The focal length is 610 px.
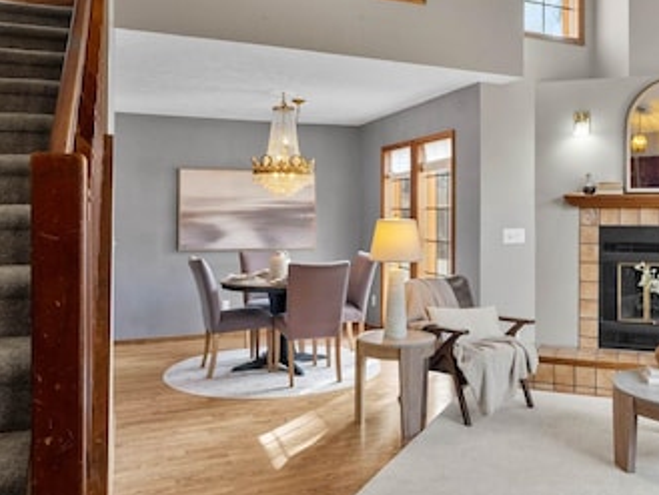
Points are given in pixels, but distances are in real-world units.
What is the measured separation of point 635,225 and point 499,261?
1142mm

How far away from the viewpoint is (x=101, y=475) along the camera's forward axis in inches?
52.3

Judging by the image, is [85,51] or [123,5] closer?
[85,51]

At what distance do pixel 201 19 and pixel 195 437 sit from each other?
2560mm

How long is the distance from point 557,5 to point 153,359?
4.97 meters

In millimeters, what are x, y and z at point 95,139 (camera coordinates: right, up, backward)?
(-531, 255, -1487)

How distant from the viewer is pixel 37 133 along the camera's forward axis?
2.62 m

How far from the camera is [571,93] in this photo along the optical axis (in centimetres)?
482

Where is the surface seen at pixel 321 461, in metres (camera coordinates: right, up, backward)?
(-0.02, -1.19, -3.57)

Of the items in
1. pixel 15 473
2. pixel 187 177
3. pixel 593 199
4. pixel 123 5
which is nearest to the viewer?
pixel 15 473

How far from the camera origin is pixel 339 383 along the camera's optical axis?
5.03 meters

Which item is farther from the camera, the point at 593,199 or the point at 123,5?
the point at 593,199

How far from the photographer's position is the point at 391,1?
13.6 feet

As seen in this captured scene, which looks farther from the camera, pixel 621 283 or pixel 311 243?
pixel 311 243

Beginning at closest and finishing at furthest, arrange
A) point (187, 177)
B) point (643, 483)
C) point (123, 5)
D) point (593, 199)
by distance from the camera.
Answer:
point (643, 483), point (123, 5), point (593, 199), point (187, 177)

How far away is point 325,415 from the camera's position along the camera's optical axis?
14.2 feet

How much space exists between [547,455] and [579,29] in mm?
3763

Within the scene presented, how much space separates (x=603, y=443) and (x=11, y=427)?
3.19 metres

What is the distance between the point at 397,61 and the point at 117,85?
8.04 ft

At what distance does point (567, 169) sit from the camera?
16.0 feet

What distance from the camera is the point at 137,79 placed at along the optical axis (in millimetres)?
5034

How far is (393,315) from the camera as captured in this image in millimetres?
3992

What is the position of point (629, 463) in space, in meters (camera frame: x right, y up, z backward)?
(1.62, -1.16, -3.18)
